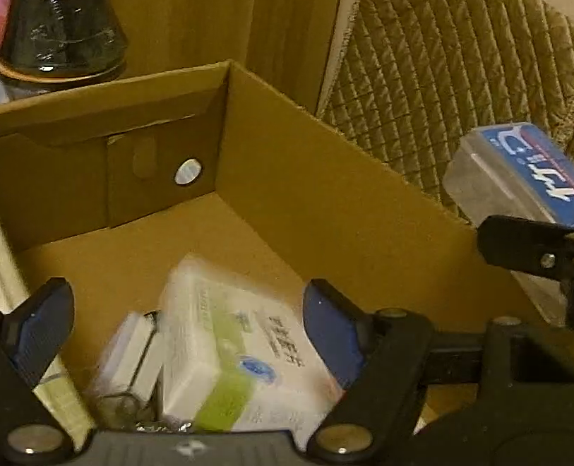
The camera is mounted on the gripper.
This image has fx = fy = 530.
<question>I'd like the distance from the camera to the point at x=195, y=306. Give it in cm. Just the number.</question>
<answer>27.0</answer>
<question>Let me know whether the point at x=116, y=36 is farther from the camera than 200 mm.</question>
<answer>yes</answer>
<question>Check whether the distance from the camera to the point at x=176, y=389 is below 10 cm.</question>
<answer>no</answer>
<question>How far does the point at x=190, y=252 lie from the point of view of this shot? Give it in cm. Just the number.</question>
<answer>41.8</answer>
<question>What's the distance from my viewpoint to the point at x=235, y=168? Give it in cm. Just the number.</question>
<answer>44.0</answer>
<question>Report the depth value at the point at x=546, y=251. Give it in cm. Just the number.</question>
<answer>16.6</answer>
